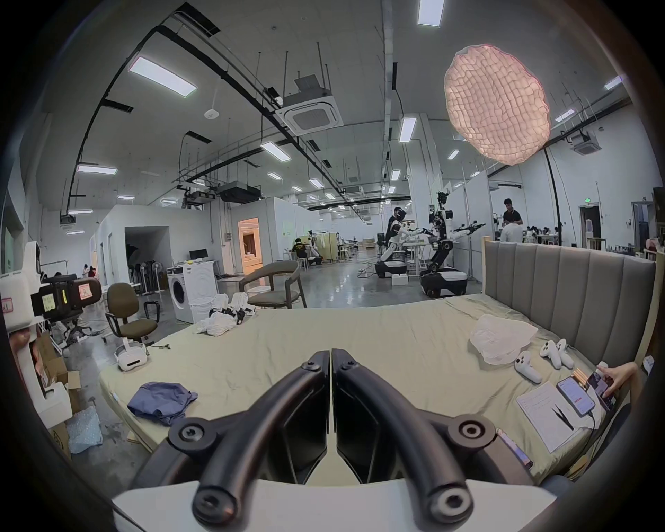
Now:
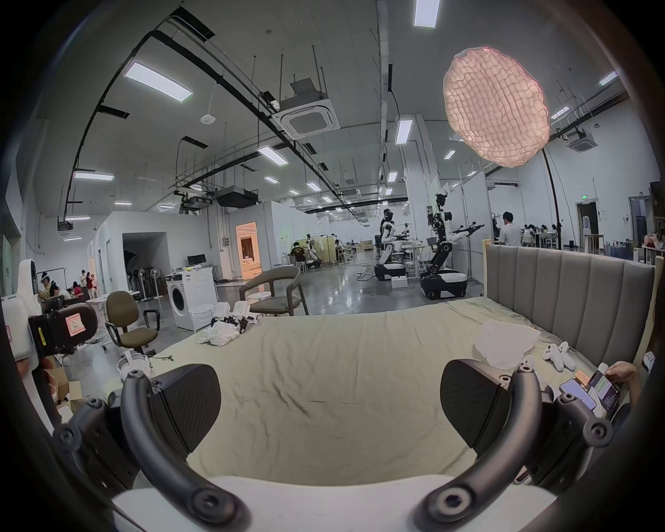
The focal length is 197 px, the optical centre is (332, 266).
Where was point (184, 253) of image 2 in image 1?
[186, 247]
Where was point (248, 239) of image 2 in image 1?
[250, 235]
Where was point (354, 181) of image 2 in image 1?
[357, 179]
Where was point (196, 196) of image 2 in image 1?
[199, 191]
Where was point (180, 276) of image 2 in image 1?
[181, 269]
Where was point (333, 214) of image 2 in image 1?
[336, 212]
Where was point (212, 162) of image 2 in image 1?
[216, 157]
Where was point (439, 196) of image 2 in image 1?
[440, 194]
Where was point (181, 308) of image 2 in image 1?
[181, 301]
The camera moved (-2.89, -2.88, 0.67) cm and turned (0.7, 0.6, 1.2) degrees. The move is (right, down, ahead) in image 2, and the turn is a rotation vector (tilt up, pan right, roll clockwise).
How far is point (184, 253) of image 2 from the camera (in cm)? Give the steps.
Same point in image 1: (186, 247)
Lens distortion: too large to triangulate
Depth by eye ≈ 608.2 cm
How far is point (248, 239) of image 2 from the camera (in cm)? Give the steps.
Same point in image 1: (250, 235)
Lens distortion: small
Corrected for the turn = (250, 235) rotated by (-0.7, -0.6, -1.2) degrees = (247, 239)
Parallax in x = 247 − 248 = -1 px, too small to triangulate
Depth by eye ≈ 764.1 cm
